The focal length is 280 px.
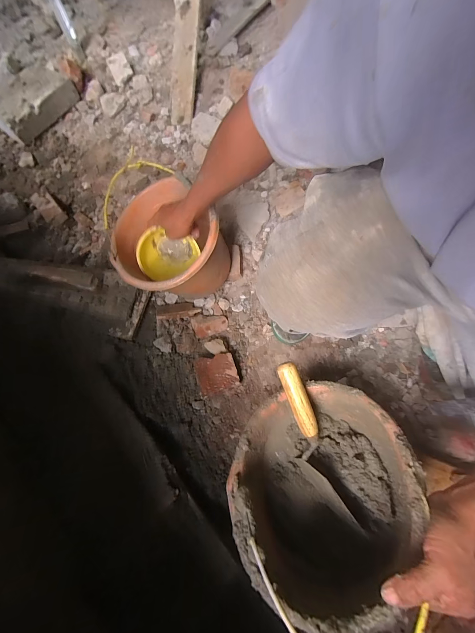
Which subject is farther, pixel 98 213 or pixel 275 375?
pixel 98 213

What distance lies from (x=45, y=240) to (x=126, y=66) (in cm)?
67.2

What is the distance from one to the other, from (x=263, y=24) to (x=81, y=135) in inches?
30.09

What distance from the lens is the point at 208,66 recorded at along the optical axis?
0.960 m

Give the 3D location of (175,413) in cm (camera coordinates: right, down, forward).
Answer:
(-13.6, 21.5, 61.0)

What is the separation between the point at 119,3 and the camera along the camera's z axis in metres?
1.139

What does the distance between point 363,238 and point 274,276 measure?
0.085 m

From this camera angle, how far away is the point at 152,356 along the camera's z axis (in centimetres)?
67.4

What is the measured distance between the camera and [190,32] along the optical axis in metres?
0.857

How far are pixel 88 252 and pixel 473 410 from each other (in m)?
0.904

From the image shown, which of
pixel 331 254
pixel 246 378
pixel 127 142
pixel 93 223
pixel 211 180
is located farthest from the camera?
pixel 127 142

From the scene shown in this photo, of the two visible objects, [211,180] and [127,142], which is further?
[127,142]

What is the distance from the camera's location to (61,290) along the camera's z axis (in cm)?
69.2

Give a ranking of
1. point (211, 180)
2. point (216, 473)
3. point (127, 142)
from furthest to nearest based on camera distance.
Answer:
1. point (127, 142)
2. point (216, 473)
3. point (211, 180)

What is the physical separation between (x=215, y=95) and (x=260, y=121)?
0.855 meters

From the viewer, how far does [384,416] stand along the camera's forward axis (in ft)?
1.275

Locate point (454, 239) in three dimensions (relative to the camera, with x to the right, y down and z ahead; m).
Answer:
(0.173, -0.062, 0.221)

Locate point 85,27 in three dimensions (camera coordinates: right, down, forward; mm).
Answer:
(-591, -1127, 1077)

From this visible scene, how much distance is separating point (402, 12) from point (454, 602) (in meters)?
0.442

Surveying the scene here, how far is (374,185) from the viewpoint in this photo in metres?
0.256

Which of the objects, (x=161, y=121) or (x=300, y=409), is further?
(x=161, y=121)

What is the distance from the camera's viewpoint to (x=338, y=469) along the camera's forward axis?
443 mm

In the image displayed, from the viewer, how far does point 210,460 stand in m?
0.569
